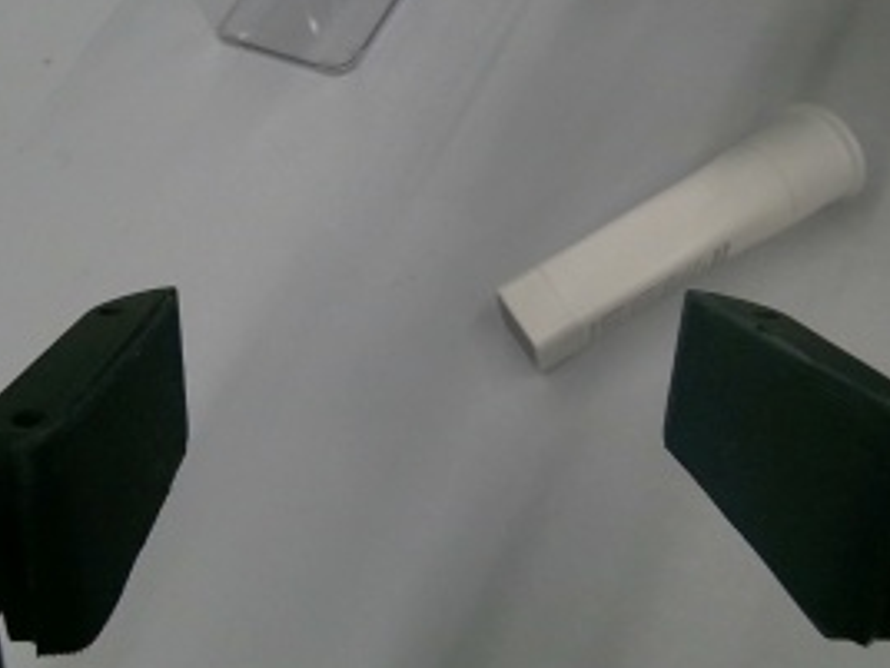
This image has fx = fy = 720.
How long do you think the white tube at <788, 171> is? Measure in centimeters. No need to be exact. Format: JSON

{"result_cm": 9}

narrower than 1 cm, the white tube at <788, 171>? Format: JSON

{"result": false}

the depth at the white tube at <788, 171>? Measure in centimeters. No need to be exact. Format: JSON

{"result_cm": 17}

